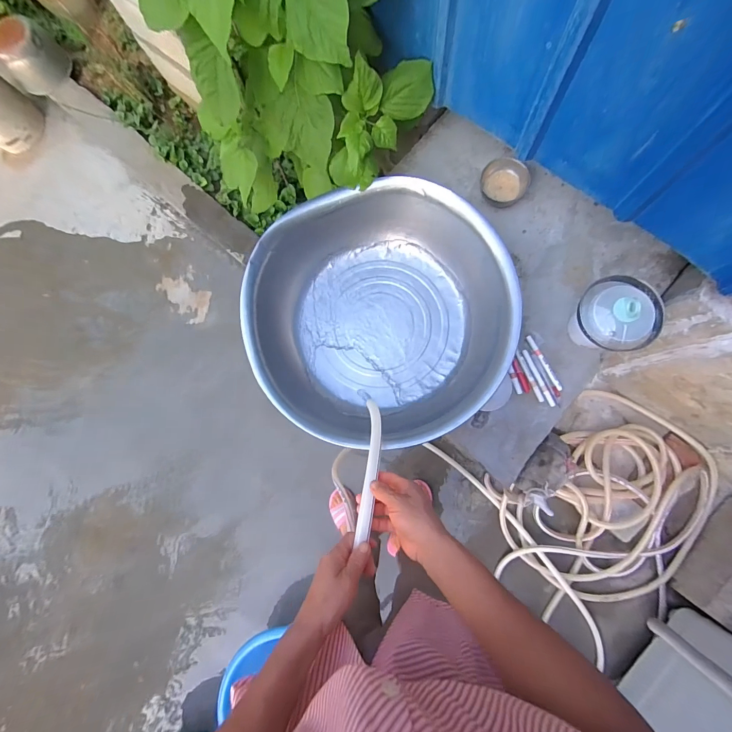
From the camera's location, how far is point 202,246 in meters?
1.455

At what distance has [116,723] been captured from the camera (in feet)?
4.729

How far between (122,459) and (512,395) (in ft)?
5.132

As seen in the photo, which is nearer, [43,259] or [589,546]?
[589,546]

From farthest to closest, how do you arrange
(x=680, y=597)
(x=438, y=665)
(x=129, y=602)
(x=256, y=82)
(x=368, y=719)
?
(x=129, y=602)
(x=680, y=597)
(x=256, y=82)
(x=438, y=665)
(x=368, y=719)

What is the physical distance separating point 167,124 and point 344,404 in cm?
131.0

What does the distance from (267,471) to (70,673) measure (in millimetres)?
1245

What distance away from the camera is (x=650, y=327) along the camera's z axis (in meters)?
0.661

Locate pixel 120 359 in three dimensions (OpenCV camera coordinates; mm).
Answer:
(-1024, -29, 1463)

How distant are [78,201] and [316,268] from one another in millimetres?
1442

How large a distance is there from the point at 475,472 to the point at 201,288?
127.0 centimetres

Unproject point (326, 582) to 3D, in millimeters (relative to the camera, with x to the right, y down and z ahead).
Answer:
(-47, 257, 416)

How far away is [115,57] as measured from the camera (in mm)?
1395

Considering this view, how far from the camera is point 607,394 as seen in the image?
3.525ft

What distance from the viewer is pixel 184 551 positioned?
149.1cm

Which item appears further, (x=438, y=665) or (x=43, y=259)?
(x=43, y=259)

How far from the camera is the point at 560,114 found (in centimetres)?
59.7

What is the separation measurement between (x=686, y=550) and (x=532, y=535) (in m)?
0.395

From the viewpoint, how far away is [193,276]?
145.1cm

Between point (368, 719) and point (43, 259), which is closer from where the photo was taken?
point (368, 719)

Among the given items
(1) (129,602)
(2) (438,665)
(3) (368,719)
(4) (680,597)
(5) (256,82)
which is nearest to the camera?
(3) (368,719)

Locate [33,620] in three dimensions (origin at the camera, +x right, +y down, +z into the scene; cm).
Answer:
(-150.1, 114.8, 158.6)

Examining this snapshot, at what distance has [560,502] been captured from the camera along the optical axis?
1.075 m
